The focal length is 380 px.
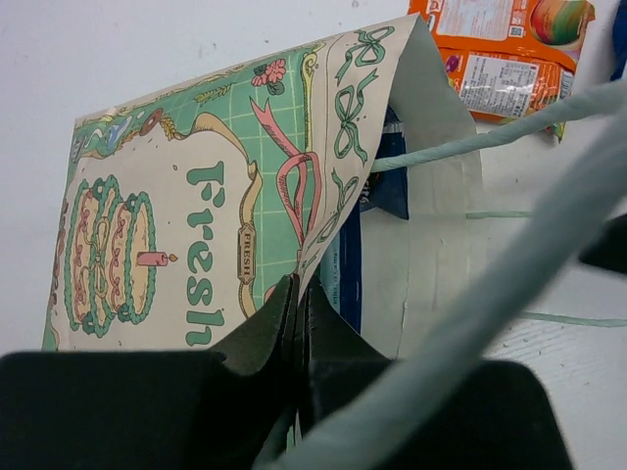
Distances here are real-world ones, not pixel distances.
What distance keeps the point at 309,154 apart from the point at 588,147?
0.322 m

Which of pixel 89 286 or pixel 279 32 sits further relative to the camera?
pixel 279 32

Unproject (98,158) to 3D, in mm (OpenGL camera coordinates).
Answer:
(-118, 43, -202)

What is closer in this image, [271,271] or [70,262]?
[271,271]

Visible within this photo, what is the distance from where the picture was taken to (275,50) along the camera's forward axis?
388 mm

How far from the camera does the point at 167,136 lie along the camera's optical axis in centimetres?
18.4

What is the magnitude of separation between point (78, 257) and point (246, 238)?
4.26 inches

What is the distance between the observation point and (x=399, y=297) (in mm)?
282

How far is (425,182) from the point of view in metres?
0.268

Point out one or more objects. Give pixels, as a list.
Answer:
- pale handle (469,147)

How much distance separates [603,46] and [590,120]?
2.99 inches

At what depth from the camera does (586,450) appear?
1.036ft

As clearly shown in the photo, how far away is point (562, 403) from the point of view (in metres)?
0.322

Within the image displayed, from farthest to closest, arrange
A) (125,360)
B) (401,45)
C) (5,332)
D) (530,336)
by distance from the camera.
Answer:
(5,332)
(530,336)
(401,45)
(125,360)

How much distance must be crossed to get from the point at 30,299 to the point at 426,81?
1.347 ft

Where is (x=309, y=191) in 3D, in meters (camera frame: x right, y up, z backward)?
(-0.004, 0.018, -0.148)

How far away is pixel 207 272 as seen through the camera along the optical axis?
0.169 meters

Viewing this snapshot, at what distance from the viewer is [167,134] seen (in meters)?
0.184
